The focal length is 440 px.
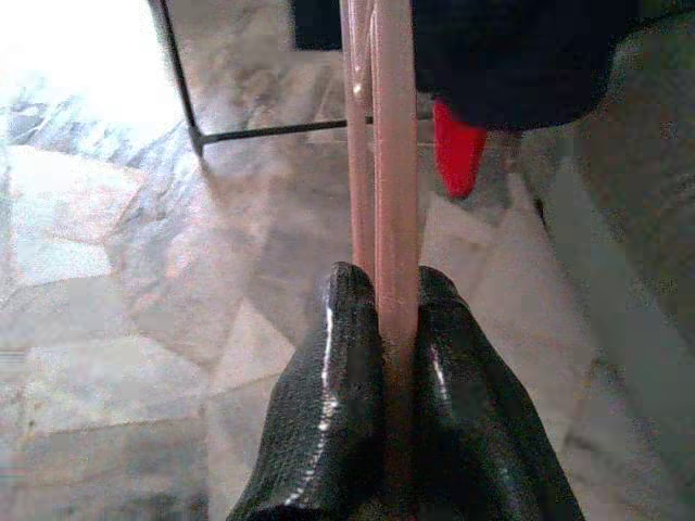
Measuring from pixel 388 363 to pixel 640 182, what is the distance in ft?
1.919

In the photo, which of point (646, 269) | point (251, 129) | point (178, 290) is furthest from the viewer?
point (251, 129)

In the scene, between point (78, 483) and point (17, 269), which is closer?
point (78, 483)

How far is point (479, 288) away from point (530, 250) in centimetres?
14.6

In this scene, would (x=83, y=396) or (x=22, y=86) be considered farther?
(x=22, y=86)

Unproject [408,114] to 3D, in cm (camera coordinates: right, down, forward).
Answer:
(0.9, -2.2, 6.8)

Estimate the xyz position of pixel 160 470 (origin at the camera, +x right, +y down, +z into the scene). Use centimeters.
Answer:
(-27.6, 31.5, 64.3)

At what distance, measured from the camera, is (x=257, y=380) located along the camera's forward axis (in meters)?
0.720

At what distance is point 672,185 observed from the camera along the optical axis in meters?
0.481

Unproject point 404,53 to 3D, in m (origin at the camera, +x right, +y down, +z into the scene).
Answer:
(0.009, -0.031, 0.068)

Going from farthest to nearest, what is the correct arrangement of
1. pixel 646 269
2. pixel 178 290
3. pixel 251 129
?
pixel 251 129 > pixel 178 290 > pixel 646 269

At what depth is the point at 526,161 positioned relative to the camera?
910mm

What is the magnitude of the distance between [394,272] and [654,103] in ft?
1.820

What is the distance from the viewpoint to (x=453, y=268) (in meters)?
0.850

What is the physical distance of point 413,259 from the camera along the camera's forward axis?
0.068 meters

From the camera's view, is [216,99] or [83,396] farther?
[216,99]

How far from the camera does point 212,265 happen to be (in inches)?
32.80

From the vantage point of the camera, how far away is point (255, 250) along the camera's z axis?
85.4 cm

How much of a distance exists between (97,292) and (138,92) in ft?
1.854

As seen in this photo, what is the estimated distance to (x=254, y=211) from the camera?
90.4 cm

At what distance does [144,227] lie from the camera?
87.3 centimetres

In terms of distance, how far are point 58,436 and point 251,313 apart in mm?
339

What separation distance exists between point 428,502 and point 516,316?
2.670ft
